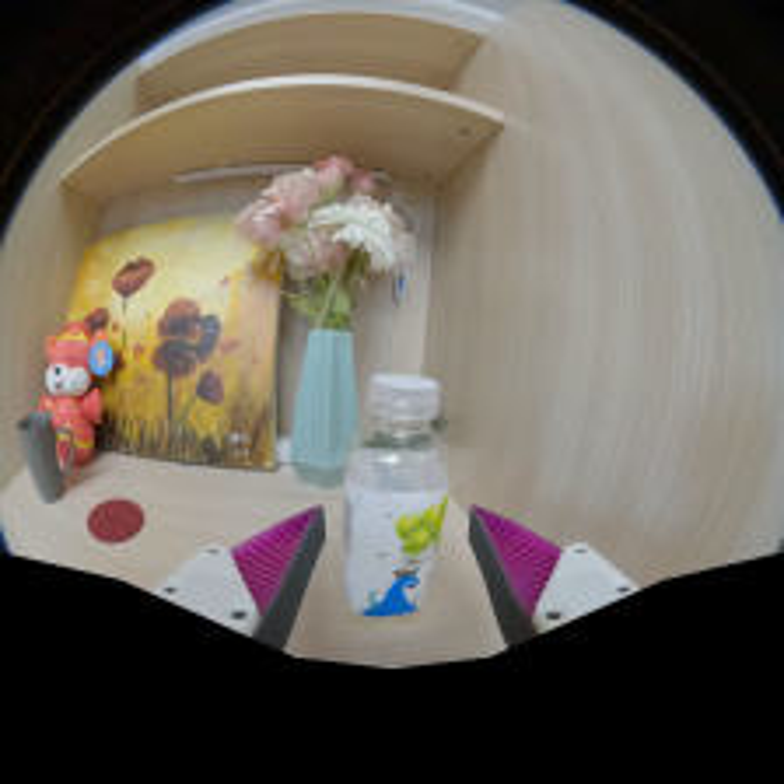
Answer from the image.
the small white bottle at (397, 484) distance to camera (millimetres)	156
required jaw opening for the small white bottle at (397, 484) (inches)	2.1
